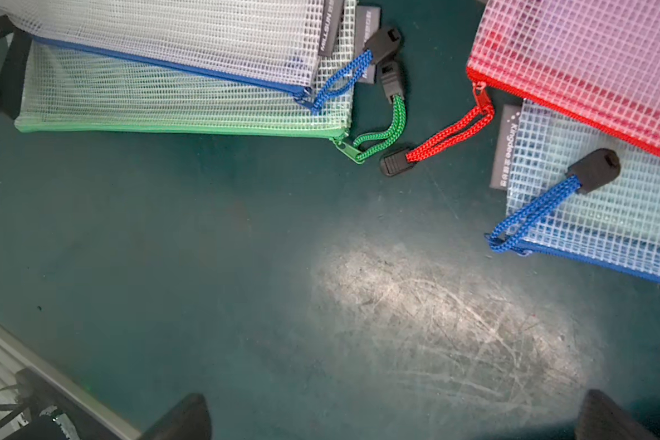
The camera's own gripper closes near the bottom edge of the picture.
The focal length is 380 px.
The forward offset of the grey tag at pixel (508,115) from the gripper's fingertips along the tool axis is ten centimetres.
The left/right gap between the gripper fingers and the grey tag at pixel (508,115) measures five centimetres to the right.
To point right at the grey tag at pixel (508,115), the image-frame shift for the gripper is up.
